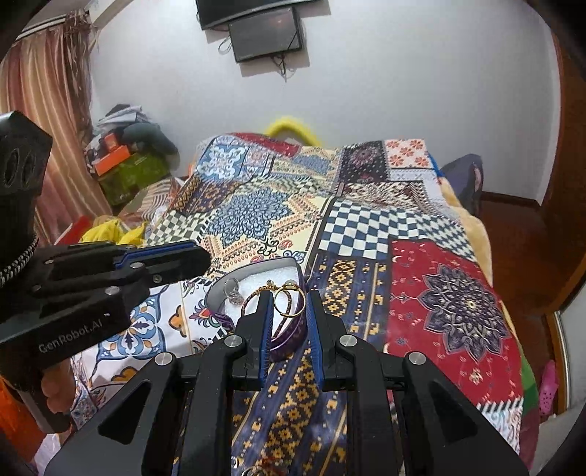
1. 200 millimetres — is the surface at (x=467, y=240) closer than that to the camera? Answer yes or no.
no
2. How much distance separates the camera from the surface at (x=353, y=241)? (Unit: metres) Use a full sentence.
In camera coordinates, the surface at (x=353, y=241) has a depth of 0.270 metres.
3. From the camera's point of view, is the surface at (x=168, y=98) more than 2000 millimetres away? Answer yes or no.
no
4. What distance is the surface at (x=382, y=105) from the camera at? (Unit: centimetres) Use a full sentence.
In this image, the depth of the surface at (x=382, y=105) is roughly 102.4 centimetres.
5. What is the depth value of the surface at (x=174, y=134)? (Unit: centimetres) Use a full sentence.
The surface at (x=174, y=134) sits 142.7 centimetres from the camera.
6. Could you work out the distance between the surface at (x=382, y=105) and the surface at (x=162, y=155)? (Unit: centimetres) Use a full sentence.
The Euclidean distance from the surface at (x=382, y=105) to the surface at (x=162, y=155) measures 160.1 centimetres.
